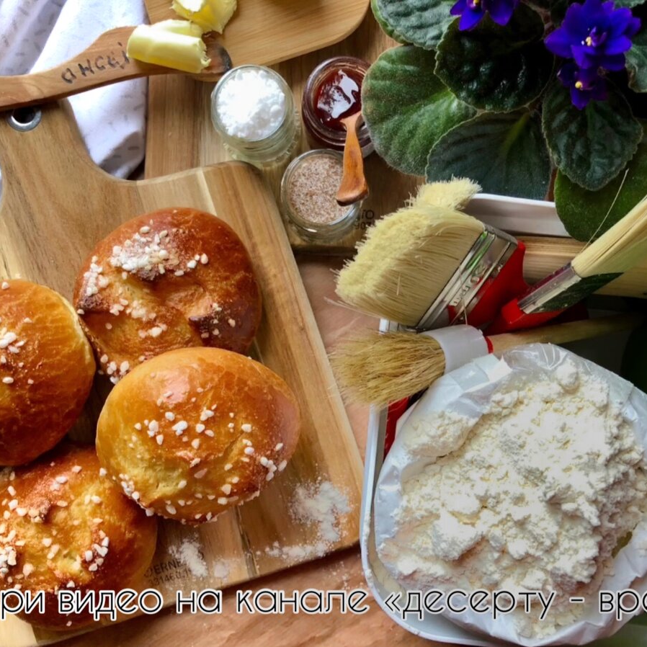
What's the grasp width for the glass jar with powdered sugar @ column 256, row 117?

About 0.045 metres

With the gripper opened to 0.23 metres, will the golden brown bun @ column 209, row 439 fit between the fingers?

Yep

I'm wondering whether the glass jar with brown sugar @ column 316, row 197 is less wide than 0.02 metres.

Nope

